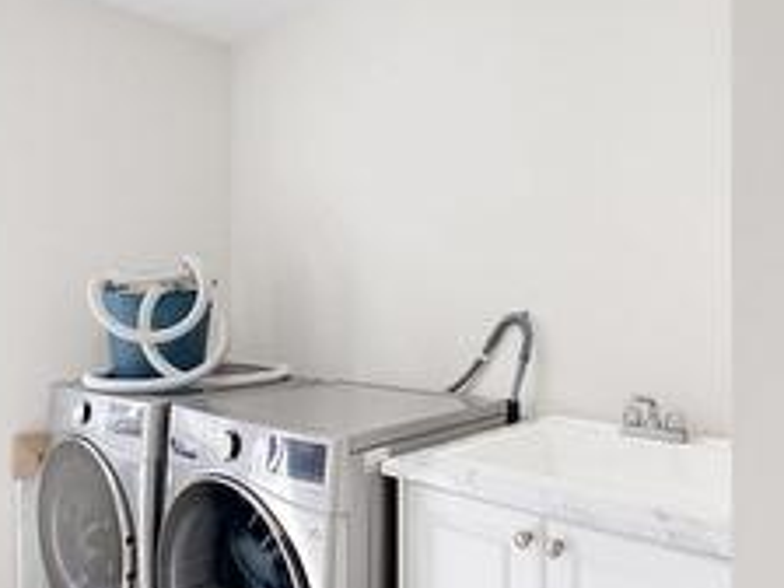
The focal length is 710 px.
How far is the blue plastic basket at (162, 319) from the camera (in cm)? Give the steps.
Opposite edges: (106, 332), (209, 332)
Actual size: about 31.4 cm
Size in the image = 209 - 106 = 103 px
Distance = focal length * actual size / size in the image = 710 * 31.4 / 103 = 216.4 cm
